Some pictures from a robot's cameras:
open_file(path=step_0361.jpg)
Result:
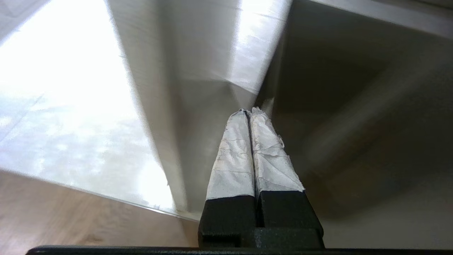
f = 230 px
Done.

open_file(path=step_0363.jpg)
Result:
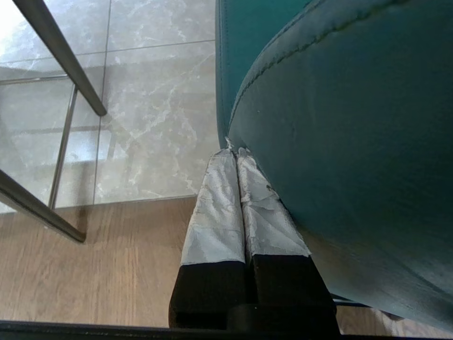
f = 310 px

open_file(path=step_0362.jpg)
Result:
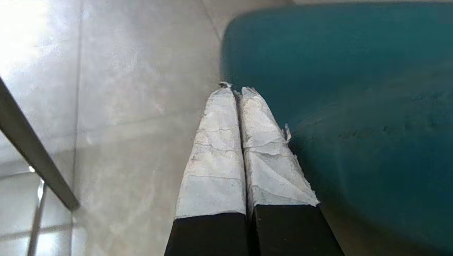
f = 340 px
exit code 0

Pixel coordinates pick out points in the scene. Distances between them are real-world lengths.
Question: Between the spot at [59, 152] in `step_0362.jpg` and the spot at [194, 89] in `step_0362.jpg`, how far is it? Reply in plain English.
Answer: Best guess: 0.516 metres.

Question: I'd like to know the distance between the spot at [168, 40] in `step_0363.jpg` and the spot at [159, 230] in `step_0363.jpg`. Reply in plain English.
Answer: The distance is about 0.737 metres.

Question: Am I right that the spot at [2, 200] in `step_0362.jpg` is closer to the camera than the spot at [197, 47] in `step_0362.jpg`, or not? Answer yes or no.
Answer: yes

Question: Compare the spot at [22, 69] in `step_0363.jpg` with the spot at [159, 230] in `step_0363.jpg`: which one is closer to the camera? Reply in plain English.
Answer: The spot at [159, 230] in `step_0363.jpg` is nearer.

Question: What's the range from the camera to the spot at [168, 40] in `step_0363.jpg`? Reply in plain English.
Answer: About 1.157 metres from the camera.

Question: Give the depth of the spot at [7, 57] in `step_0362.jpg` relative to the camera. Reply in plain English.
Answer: That's 1.418 metres.

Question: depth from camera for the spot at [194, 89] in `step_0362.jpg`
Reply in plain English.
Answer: Roughly 1.279 metres from the viewpoint.

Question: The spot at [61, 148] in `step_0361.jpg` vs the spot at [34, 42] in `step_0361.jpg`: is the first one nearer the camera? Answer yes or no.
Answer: yes

